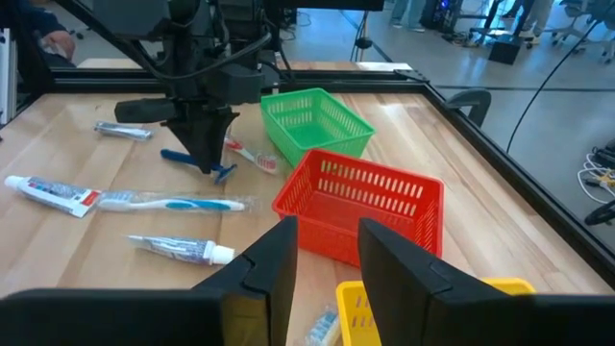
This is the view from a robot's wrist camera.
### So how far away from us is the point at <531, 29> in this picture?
I'd estimate 146.7 inches.

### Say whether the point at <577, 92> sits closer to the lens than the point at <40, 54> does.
no

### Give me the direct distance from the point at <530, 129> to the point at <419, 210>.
My estimate is 101.7 inches.

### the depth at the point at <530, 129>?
The depth is 92.4 inches.

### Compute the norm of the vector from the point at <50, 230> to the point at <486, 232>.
About 18.6 inches, straight-line.

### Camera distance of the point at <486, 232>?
Depth: 14.0 inches.

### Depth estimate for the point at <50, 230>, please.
Roughly 12.6 inches.

